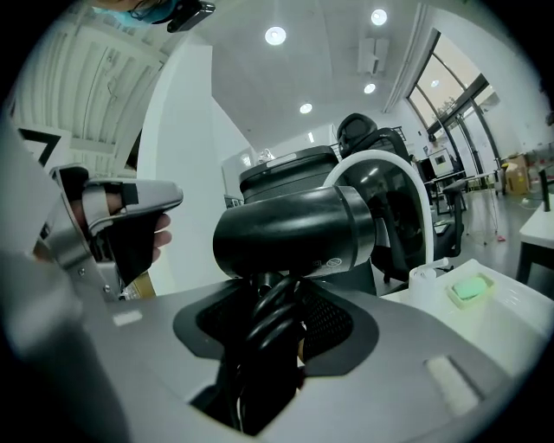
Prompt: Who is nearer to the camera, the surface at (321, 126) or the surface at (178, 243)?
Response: The surface at (178, 243).

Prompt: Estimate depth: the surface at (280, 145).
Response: 20.1 feet.

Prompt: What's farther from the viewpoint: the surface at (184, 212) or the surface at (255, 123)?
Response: The surface at (255, 123).

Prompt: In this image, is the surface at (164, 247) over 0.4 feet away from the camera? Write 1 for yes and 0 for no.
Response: 1

